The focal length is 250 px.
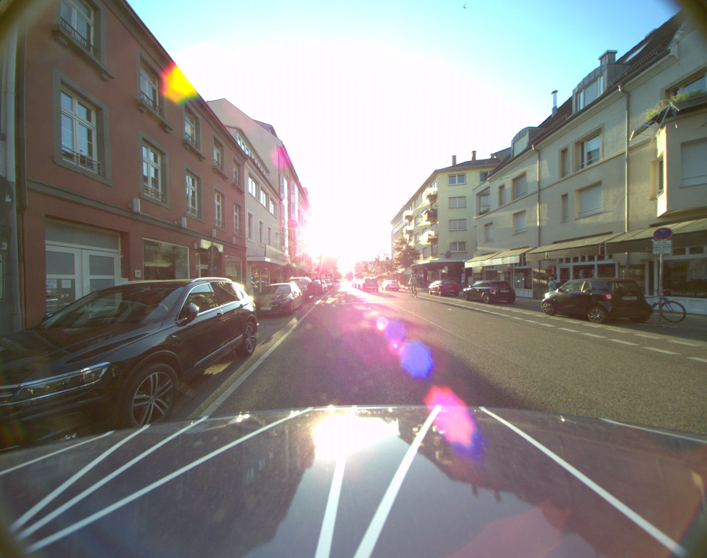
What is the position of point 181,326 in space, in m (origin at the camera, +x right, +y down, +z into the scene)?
(-2.19, 0.56, 3.14)

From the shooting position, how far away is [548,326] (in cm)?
852

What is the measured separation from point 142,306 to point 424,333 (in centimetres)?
635

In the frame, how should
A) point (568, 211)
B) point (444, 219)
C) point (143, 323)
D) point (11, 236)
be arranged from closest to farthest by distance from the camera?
1. point (143, 323)
2. point (11, 236)
3. point (568, 211)
4. point (444, 219)

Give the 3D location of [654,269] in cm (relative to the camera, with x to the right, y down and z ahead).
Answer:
(1303, -53, 1080)

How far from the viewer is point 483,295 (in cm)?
1532

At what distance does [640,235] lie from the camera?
436 inches

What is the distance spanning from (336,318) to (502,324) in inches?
245

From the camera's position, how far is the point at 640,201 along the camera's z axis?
11129mm

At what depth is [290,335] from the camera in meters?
7.58

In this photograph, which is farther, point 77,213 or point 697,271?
point 697,271

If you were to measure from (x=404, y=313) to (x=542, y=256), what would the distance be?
10.5m

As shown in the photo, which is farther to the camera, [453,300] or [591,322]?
[453,300]

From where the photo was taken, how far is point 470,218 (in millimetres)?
33301

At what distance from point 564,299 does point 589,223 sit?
710cm

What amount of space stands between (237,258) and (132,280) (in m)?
7.94

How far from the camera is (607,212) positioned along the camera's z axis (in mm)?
12511

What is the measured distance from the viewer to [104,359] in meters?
2.41

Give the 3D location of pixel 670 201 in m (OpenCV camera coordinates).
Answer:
(11.97, -3.05, 9.41)

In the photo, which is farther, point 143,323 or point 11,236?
point 11,236

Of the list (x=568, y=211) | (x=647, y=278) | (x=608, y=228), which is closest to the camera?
(x=647, y=278)

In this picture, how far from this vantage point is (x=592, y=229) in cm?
1330

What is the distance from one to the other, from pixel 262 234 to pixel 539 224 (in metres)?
20.7
